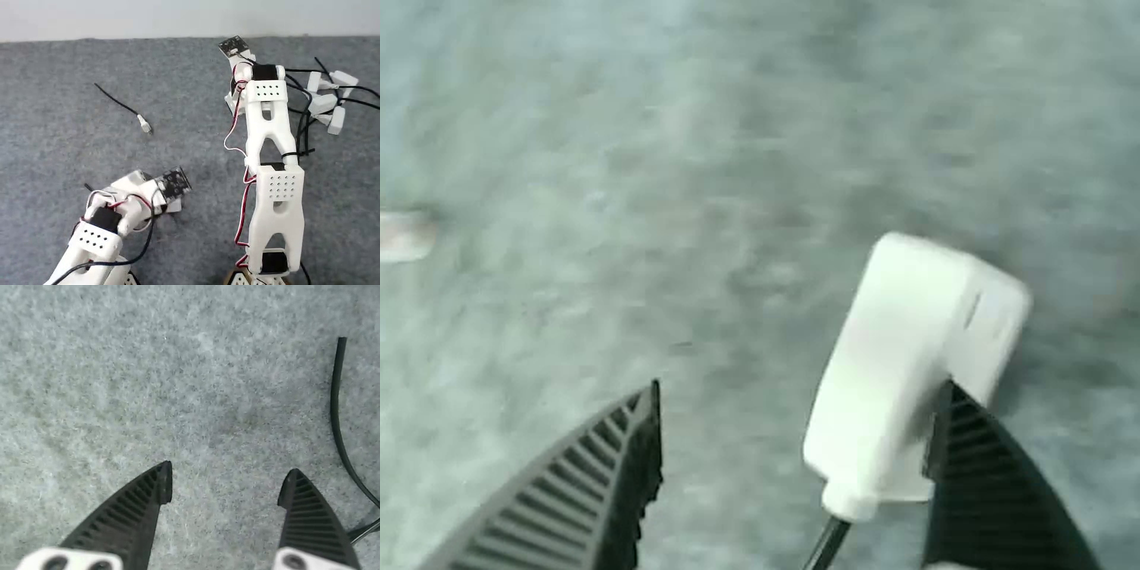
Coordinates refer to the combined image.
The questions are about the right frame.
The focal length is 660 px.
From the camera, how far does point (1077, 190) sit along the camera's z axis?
141 millimetres

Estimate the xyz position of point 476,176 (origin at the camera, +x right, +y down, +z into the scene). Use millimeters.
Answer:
(-87, -33, 201)

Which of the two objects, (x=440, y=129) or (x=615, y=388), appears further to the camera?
(x=440, y=129)

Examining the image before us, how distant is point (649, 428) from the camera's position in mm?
113

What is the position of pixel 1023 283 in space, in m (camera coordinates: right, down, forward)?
(0.056, 0.000, 0.143)

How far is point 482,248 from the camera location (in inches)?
7.82

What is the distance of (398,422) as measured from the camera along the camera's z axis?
206 mm

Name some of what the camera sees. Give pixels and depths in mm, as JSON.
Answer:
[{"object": "white plug block", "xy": [916, 361], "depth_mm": 126}]

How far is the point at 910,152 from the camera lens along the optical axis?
0.15 m

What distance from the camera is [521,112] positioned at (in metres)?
0.20

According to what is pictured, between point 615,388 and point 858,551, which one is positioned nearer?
point 858,551

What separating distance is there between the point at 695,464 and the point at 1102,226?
0.11 meters

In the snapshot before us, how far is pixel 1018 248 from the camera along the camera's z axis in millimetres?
144

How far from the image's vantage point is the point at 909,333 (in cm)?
12.8

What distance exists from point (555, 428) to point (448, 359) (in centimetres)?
4.6

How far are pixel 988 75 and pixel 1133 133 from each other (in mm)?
31

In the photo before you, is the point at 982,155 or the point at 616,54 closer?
the point at 982,155

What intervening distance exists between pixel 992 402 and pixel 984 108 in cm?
6.4
